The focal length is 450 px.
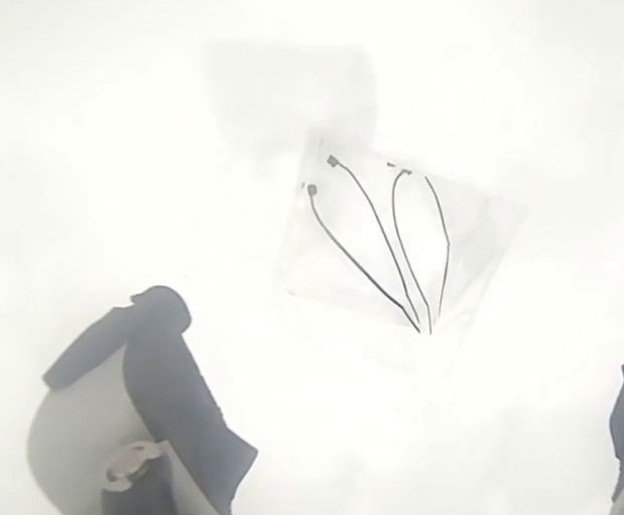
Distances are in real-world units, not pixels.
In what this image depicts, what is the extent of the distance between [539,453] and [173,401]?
0.273 meters

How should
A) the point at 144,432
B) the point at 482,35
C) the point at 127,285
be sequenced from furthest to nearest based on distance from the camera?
the point at 127,285 → the point at 482,35 → the point at 144,432

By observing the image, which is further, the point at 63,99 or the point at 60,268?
the point at 60,268

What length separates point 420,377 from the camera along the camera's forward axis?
261 millimetres

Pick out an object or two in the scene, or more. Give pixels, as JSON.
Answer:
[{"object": "clear pouch", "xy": [484, 228]}]

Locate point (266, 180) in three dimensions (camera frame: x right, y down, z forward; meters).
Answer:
(-0.017, -0.034, 0.233)

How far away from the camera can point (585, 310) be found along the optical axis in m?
0.233

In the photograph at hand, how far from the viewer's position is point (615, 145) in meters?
0.204

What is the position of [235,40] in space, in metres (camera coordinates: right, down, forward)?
(-0.027, -0.087, 0.217)

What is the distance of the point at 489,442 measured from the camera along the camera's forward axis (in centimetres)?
27.2

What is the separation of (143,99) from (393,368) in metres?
0.180

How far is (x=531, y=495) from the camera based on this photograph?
0.286 metres

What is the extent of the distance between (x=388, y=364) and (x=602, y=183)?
0.504ft

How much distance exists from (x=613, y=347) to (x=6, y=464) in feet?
1.251

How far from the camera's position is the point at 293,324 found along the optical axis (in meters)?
0.257

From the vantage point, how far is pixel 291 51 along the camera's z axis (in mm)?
215

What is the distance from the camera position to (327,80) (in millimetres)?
216

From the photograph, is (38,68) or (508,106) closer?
(508,106)
